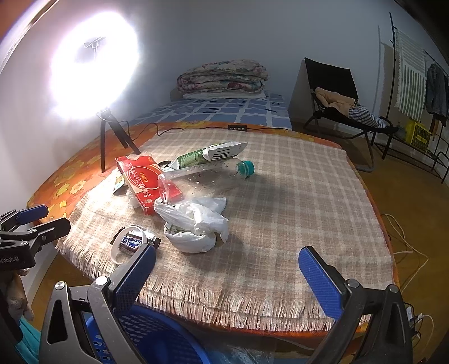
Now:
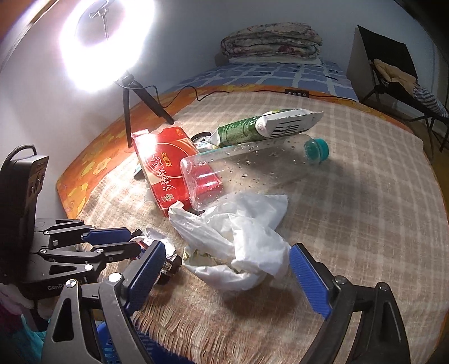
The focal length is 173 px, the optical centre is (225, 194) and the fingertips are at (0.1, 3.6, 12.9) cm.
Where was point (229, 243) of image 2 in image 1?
[191, 218]
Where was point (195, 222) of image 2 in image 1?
[171, 208]
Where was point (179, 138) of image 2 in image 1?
[151, 164]
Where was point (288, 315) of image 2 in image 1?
[236, 266]
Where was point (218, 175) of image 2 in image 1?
[179, 187]
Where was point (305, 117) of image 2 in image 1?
[234, 146]
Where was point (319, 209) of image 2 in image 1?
[248, 204]
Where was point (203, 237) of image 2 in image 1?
[176, 215]
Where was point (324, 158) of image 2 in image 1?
[250, 174]
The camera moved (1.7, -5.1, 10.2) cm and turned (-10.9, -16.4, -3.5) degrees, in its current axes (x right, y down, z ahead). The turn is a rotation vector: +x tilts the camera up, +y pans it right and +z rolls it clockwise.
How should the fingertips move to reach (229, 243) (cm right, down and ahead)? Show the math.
In image 1: (191, 218)
Lens distortion: small
Corrected for the turn = (191, 218) rotated by (10.9, 16.4, 3.5) degrees = (241, 184)
Parallax in y = 184 − 243 = -59 px
Pixels from centre = 184 − 194 = -10 px
Depth = (focal length × move down − pixels from centre × move ahead) / parallax = (173 × (-5.1) − (-10) × 10.2) / (-59) = (-882.3 − (-102)) / (-59) = -780.3 / (-59) = 13.2 cm
Right of the camera = (x − centre x) × depth / focal length = (229 − 225) × 13.2 / 173 = 0.3 cm
Down from the camera = (y − centre y) × depth / focal length = (243 − 194) × 13.2 / 173 = 3.7 cm
From the fingertips = (right, down, depth) − fingertips = (0.3, 3.7, 13.2) − (0.1, 3.6, 12.9) = (0.2, 0.1, 0.3) cm
Is that point where the fingertips would close? yes
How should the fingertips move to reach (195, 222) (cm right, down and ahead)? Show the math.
In image 1: (171, 208)
Lens distortion: small
Corrected for the turn = (171, 208) rotated by (10.9, 16.4, 3.5) degrees = (222, 173)
Parallax in y = 173 − 222 = -49 px
Pixels from centre = 173 − 194 = -21 px
Depth = (focal length × move down − pixels from centre × move ahead) / parallax = (173 × (-5.1) − (-21) × 10.2) / (-49) = (-882.3 − (-214.2)) / (-49) = -668.1 / (-49) = 13.6 cm
Right of the camera = (x − centre x) × depth / focal length = (195 − 225) × 13.6 / 173 = -2.4 cm
Down from the camera = (y − centre y) × depth / focal length = (222 − 194) × 13.6 / 173 = 2.2 cm
From the fingertips = (right, down, depth) − fingertips = (-2.4, 2.2, 13.6) − (0.1, 3.6, 12.9) = (-2.5, -1.4, 0.7) cm
Is that point where the fingertips would close? maybe
